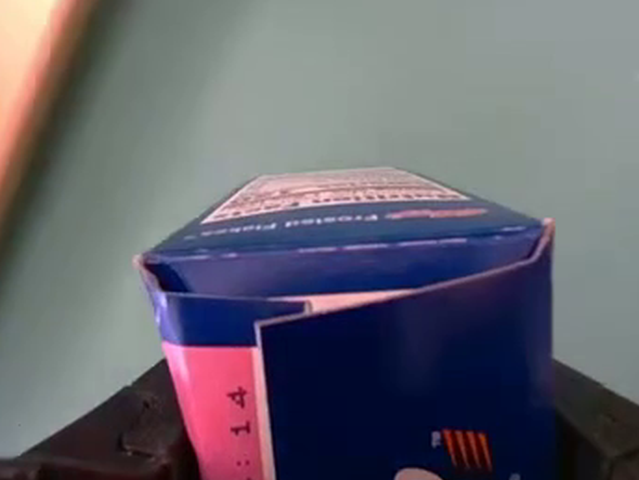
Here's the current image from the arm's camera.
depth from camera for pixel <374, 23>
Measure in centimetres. 24.6 cm
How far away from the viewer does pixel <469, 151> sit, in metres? 0.236 m
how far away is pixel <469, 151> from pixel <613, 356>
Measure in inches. 3.6 in
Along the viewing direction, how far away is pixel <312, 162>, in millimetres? 259 mm
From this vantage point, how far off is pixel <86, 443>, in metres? 0.060 m
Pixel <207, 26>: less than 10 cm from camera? No
